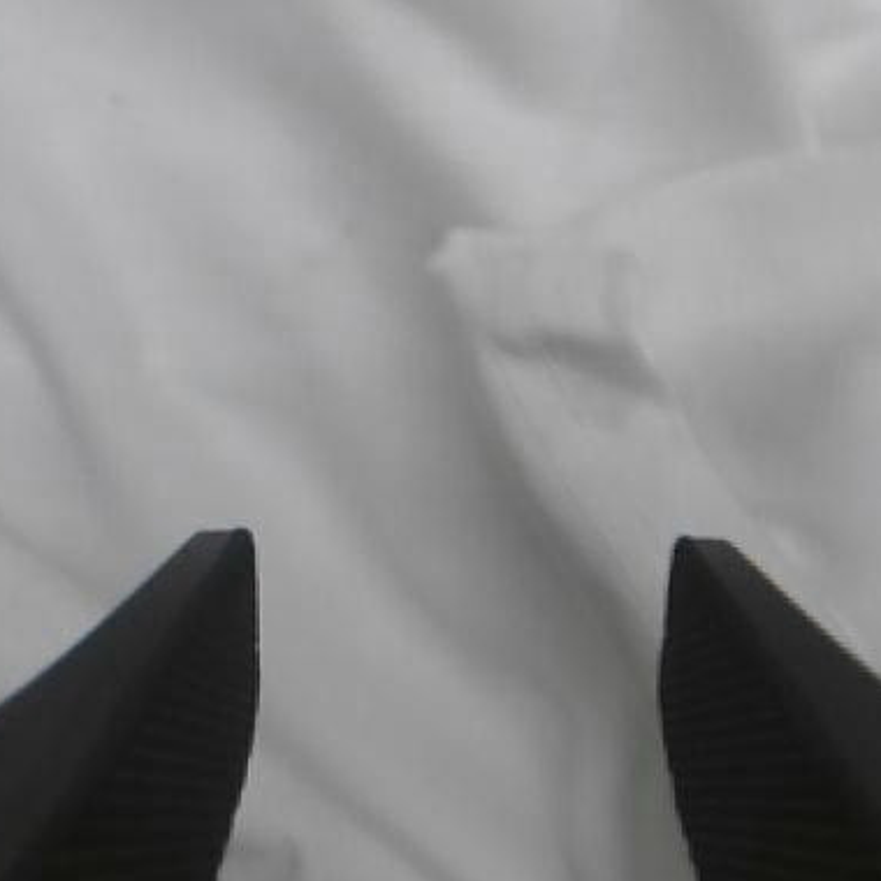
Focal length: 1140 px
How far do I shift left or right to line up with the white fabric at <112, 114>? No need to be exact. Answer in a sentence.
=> My estimate is 59 millimeters left.
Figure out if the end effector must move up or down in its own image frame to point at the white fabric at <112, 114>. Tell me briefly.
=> Up in the wrist-cam view.
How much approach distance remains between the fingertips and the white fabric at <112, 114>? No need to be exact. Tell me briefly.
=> Close to 94 millimeters.
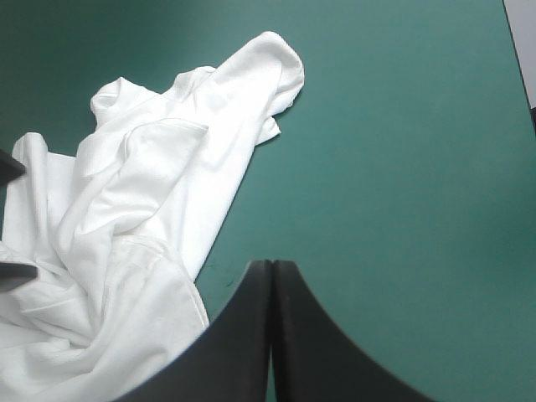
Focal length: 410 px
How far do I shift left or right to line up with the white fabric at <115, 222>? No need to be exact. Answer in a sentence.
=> My estimate is 133 millimeters left.
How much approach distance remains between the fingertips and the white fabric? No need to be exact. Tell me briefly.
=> Close to 220 millimeters.
